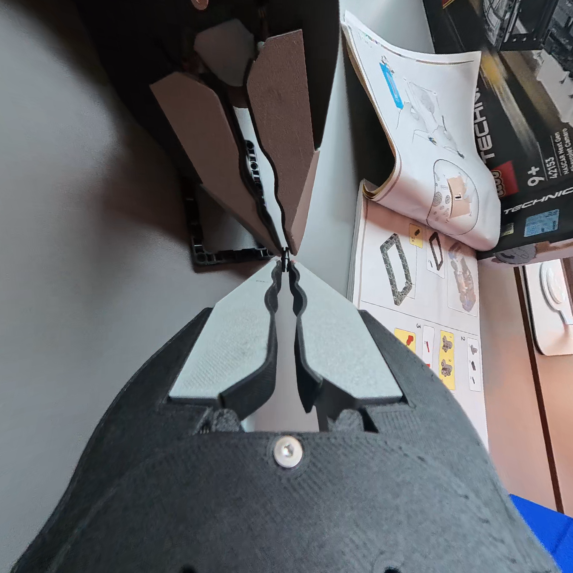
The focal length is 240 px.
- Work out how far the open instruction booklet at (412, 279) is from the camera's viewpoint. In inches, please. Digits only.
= 9.4
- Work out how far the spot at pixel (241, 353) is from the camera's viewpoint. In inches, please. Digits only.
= 3.0
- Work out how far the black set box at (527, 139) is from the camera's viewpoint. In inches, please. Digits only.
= 10.8
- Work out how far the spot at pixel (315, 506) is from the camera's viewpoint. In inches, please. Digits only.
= 1.7
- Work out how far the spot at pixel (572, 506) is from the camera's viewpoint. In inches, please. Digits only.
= 13.1
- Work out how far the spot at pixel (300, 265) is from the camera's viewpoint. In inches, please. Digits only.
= 5.0
